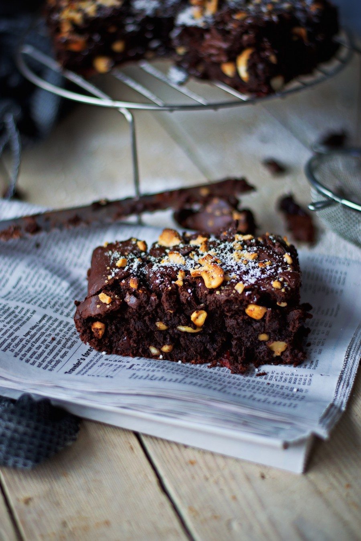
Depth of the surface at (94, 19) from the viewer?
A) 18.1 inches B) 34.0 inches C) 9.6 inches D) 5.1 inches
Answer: A
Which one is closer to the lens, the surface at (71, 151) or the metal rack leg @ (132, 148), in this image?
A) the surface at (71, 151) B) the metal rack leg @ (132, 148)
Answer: B
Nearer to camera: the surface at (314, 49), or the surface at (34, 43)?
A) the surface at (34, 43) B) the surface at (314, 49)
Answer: B
